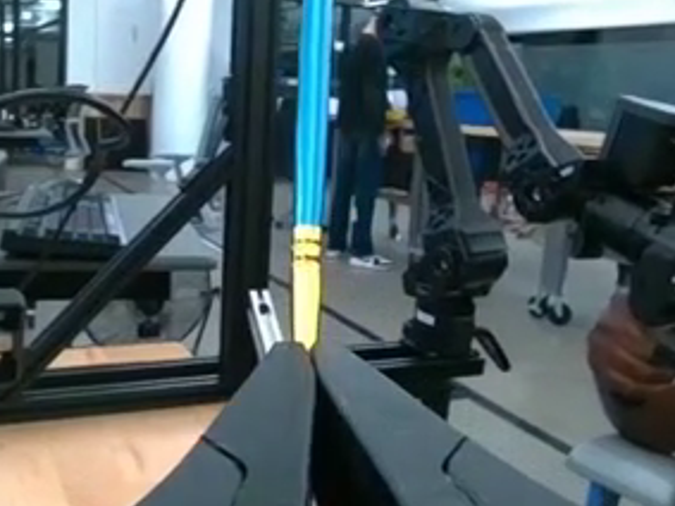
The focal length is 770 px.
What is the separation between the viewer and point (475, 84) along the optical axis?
2.683 ft

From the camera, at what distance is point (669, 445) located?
0.80m

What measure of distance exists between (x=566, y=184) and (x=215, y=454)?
702 mm

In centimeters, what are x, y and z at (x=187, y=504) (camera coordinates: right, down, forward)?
(-1.2, 2.0, 6.2)

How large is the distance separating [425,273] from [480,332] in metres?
0.09

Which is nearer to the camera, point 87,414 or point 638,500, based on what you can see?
point 87,414

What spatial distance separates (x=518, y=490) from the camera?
6.8cm

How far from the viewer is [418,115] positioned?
2.798ft

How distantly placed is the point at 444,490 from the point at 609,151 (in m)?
0.70

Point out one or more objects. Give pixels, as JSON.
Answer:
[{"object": "thin blue paintbrush", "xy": [311, 34]}]

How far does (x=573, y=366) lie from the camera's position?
3.56 metres

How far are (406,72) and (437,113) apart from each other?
5.8 cm

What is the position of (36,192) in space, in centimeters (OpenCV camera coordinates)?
(-49.6, -10.0, 121.8)

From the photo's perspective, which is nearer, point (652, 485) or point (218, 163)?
point (218, 163)

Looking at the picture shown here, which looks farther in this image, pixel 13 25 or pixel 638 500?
pixel 13 25

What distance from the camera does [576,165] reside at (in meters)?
0.74

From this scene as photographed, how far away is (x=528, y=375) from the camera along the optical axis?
3392 mm

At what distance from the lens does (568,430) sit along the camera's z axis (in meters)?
2.85
